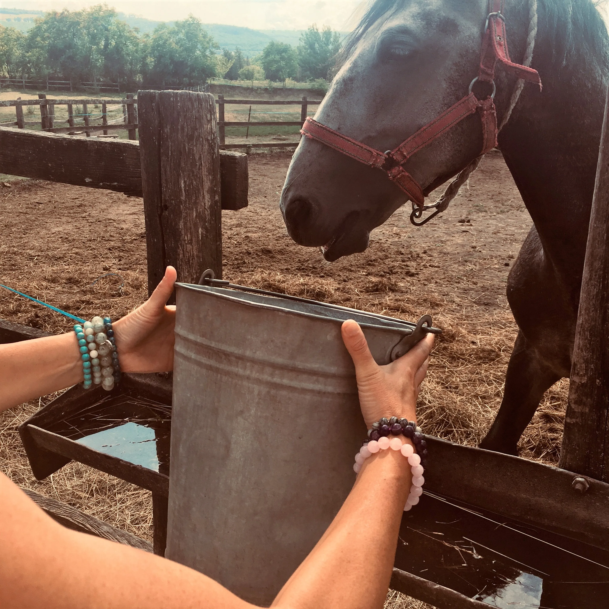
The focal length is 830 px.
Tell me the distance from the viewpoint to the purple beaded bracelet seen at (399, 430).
about 73.9 cm

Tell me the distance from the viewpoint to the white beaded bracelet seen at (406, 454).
about 72.9 cm

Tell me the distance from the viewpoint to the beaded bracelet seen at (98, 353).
about 91.4 cm

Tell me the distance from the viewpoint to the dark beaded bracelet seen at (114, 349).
about 92.6 cm

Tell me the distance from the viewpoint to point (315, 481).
about 79.3 cm

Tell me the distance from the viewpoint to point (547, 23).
about 113.0 cm

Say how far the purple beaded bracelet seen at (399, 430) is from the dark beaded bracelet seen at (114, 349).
about 35.5 cm

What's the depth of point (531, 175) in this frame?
about 119.4 cm

